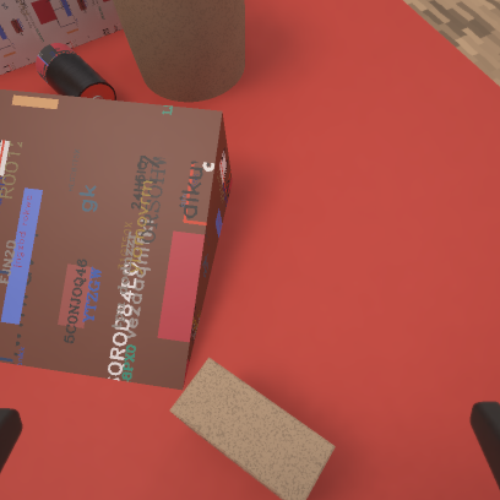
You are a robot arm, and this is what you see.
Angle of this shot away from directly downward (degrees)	29
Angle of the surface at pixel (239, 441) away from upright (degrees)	90
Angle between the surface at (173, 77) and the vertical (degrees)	4
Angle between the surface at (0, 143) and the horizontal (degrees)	25
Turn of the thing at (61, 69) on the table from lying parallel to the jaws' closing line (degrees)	48
